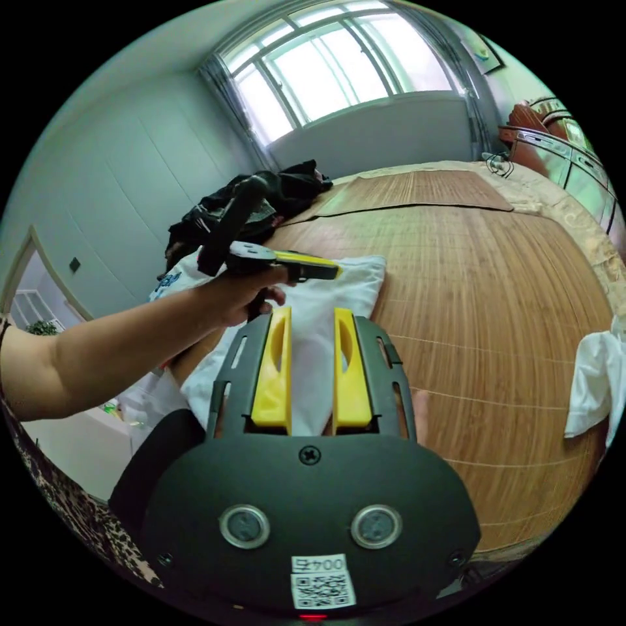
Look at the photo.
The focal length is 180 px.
(1) Taking 60 centimetres as the threshold, is pixel [175, 195] beyond it from the camera? Return a boolean.
Solution: True
(2) Which one is more in the foreground, pixel [316, 402] or pixel [370, 300]?
Solution: That would be pixel [316, 402].
(3) how far away is pixel [220, 343] from the camera in this shot
Solution: Roughly 36.2 centimetres from the viewpoint.
